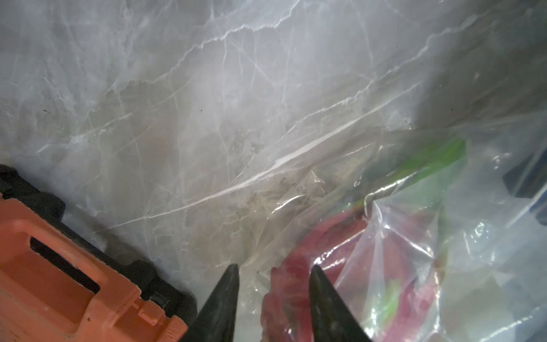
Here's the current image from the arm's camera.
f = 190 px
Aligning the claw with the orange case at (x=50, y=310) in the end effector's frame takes 20 cm to the left and 9 cm down.
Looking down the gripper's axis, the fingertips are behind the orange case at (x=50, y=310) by 4 cm.
